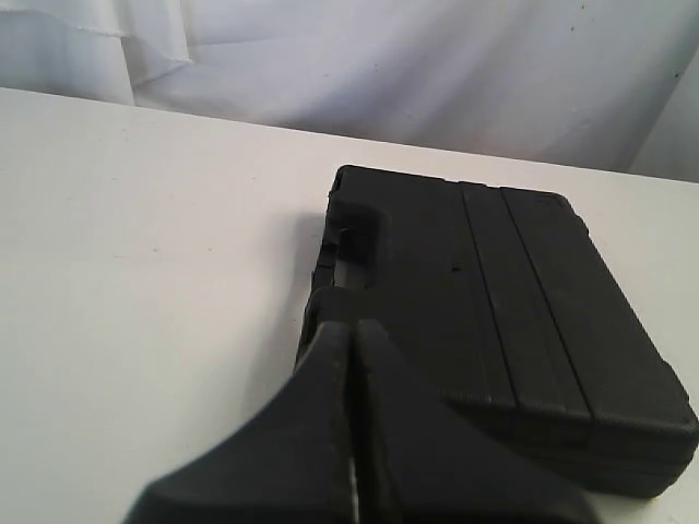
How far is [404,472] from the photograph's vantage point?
60 mm

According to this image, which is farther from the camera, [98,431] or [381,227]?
[381,227]

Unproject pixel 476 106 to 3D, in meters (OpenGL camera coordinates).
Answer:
(0.203, 0.207, -0.849)

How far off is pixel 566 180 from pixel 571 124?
25.2 centimetres

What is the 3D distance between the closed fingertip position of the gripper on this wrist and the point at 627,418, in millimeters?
207

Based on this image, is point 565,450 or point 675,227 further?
point 675,227

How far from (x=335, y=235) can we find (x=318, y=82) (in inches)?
17.93

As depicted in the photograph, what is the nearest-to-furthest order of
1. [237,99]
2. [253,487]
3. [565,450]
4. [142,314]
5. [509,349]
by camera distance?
[253,487], [565,450], [509,349], [142,314], [237,99]

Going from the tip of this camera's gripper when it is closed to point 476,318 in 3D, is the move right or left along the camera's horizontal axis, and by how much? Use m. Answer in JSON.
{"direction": "right", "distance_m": 0.074}

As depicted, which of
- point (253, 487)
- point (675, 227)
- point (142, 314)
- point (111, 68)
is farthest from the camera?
point (111, 68)

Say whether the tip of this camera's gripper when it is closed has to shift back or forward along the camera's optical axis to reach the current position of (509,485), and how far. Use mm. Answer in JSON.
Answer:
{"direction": "back", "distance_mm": 63}

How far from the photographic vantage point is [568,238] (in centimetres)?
41.4

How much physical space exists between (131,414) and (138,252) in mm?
159

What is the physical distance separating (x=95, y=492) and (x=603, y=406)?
0.257 m

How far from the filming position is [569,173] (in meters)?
0.676

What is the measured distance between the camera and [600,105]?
2.773 ft

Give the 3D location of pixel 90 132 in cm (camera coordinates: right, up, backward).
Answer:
(-28.8, 11.8, -60.7)

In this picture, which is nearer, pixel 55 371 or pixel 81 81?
pixel 55 371

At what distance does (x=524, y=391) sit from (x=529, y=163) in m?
0.472

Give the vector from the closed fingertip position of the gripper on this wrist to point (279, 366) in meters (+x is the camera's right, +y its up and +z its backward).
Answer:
(-0.047, -0.053, -0.235)

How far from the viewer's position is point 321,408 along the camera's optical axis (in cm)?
7.9

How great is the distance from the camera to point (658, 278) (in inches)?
19.61

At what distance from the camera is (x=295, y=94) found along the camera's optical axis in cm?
82.4

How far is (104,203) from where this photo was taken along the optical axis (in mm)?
490

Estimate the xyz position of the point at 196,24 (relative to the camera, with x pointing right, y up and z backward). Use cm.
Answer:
(-21.8, 30.7, -78.0)

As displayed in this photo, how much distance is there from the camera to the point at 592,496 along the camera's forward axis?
0.304m

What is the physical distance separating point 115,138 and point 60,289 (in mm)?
263
